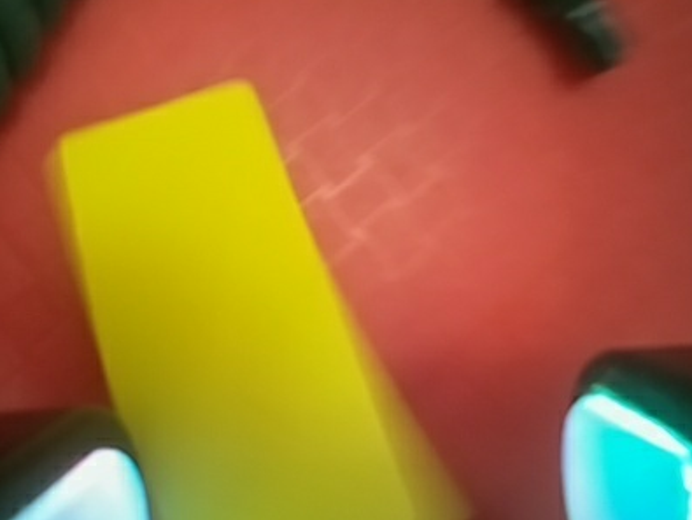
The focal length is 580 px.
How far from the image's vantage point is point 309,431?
7.0 cm

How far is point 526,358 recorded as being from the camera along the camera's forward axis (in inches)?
3.90

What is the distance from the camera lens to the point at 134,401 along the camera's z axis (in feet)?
0.23

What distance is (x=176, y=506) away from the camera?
0.07 meters

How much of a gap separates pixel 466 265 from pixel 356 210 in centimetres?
2.1

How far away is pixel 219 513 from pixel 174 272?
0.096 feet

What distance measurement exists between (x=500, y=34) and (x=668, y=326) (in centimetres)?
6.2

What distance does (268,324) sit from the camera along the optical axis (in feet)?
0.24

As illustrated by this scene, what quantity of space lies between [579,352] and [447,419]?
0.03m

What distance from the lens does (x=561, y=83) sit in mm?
102

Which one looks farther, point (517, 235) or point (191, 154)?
point (517, 235)

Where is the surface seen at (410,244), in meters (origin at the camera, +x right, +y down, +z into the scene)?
(0.011, -0.003, 0.096)

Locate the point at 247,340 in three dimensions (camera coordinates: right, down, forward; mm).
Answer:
(-12, 10, 72)

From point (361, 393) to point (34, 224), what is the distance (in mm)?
54

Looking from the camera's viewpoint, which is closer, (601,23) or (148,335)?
(148,335)

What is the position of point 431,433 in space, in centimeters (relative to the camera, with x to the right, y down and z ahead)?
(1.4, 2.8, 9.5)

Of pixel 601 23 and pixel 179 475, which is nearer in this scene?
pixel 179 475

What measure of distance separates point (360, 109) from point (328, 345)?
0.04 metres

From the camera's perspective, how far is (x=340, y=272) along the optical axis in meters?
0.09

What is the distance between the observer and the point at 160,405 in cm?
7.0

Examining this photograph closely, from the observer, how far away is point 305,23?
0.09 metres
